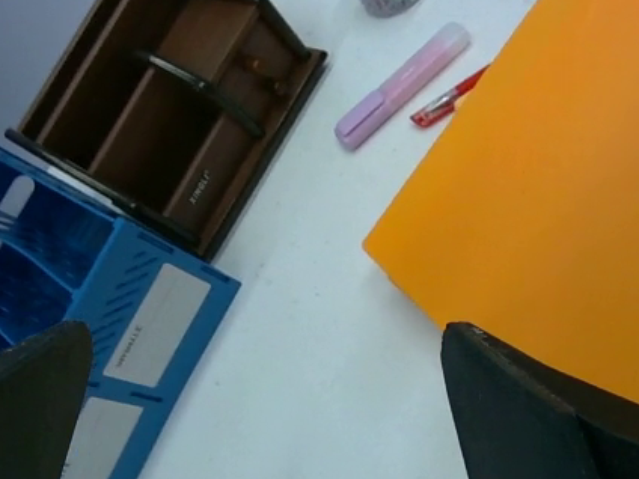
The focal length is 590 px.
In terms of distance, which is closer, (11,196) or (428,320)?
(428,320)

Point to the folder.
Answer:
(615, 189)

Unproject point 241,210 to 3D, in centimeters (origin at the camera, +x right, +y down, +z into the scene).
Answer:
(-6.4, -2.4, 48.2)

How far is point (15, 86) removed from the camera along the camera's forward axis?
23.79 inches

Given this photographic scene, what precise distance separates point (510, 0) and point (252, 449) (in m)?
0.366

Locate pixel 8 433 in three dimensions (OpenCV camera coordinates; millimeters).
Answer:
(-57, 36, 103)

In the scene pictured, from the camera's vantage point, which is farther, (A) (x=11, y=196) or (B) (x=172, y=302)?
(A) (x=11, y=196)

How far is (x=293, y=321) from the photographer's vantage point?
1.379 feet

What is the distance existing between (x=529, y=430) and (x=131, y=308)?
32.6 centimetres

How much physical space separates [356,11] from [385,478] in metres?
0.369

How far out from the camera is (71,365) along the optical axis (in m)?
0.134

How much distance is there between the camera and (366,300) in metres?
0.398

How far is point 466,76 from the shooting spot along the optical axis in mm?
427

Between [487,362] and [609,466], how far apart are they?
44mm

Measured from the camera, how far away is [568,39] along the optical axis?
0.291 m

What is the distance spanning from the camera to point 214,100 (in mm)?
431

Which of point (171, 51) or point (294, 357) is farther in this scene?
point (171, 51)

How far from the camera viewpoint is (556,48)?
0.295 m
